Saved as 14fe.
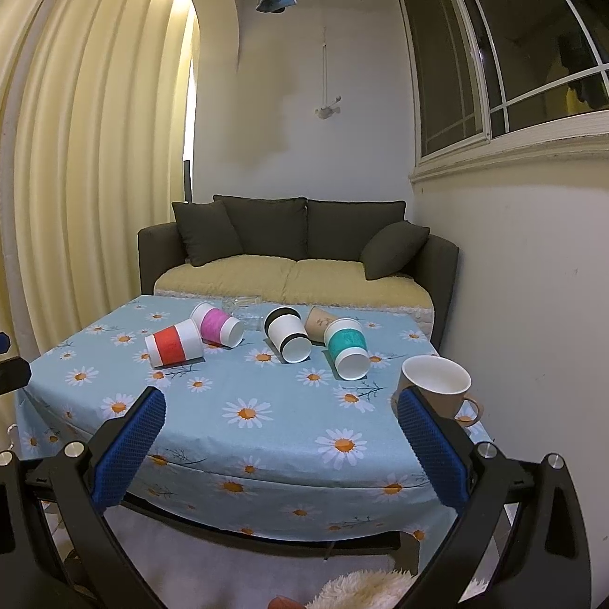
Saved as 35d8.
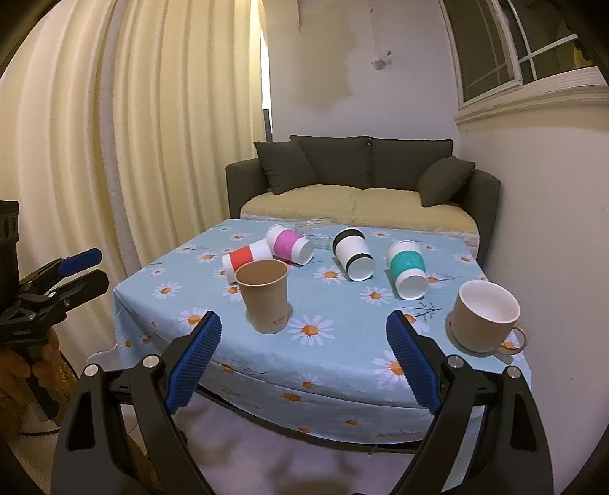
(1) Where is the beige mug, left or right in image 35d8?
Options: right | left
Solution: right
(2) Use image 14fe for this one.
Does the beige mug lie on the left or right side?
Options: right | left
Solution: right
